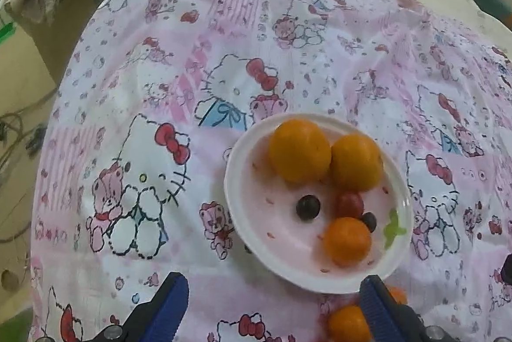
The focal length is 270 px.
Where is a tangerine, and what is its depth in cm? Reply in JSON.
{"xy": [299, 147], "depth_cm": 23.7}
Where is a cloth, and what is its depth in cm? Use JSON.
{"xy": [245, 29], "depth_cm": 35.7}
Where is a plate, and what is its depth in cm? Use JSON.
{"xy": [262, 201], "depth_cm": 26.0}
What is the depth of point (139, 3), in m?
0.28
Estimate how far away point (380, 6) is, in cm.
47.7
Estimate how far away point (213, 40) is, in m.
0.33
